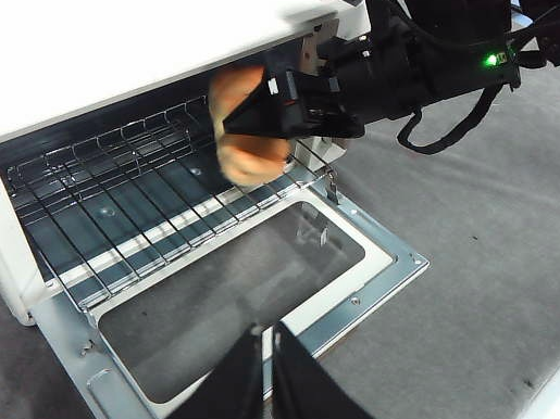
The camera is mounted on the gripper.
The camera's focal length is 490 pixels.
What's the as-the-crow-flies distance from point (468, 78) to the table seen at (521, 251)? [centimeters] Roughly 28 cm.
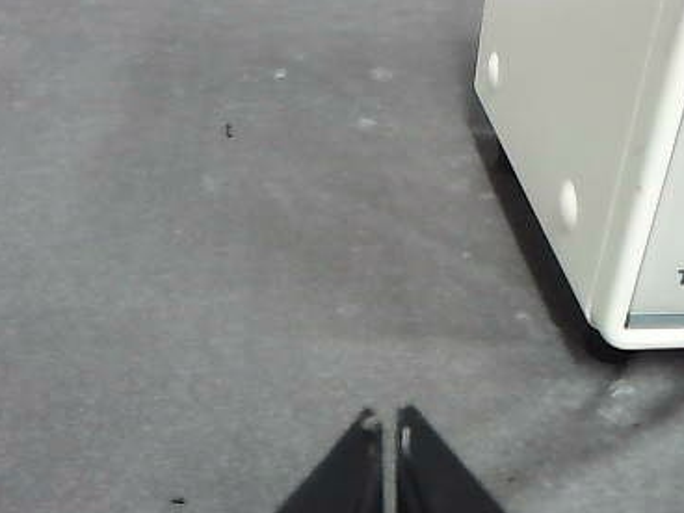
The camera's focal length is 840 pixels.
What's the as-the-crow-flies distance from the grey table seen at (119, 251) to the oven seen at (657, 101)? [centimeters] Roughly 23 cm.
